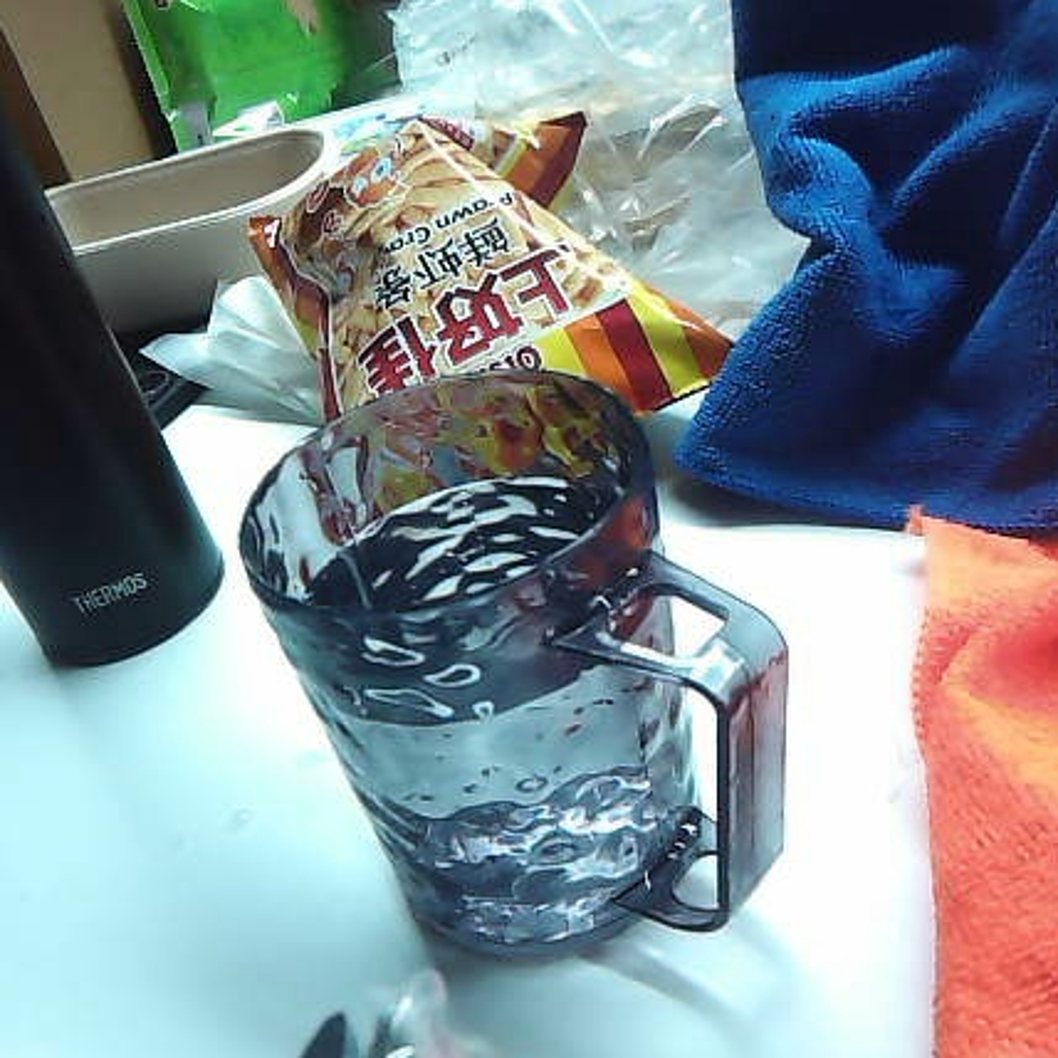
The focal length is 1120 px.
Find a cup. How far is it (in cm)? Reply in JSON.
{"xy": [458, 646], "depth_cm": 17.8}
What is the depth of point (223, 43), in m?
0.680
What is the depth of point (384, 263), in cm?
37.0
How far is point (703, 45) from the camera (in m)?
0.473
